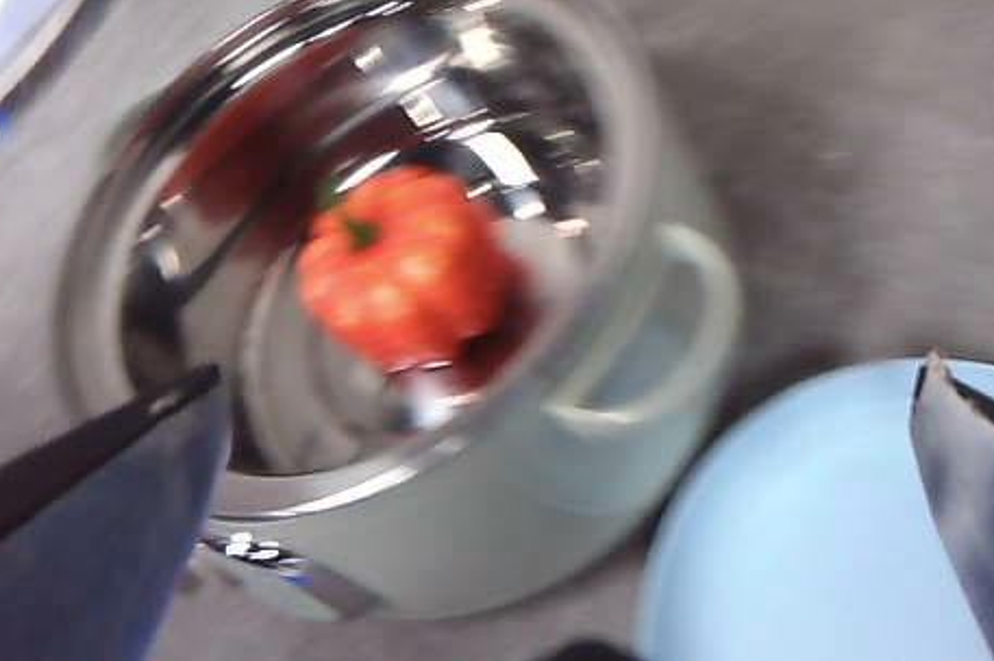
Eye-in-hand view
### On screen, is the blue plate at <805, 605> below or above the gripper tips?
Below.

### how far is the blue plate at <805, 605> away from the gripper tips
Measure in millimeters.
255 millimeters.

